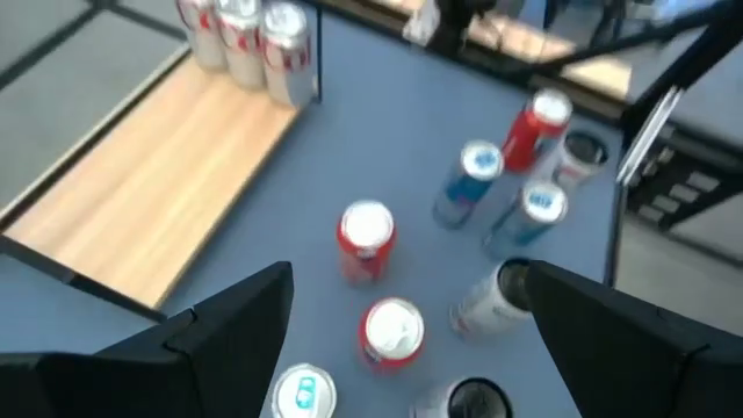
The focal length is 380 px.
How wide is the blue-tabbed can at (538, 209), so I know how far to open the claw? Report lengths in mm.
Around 52 mm, I'd say.
The silver Coke can at (204, 52) or the blue-tabbed can at (538, 209), farther from camera?
The silver Coke can is farther.
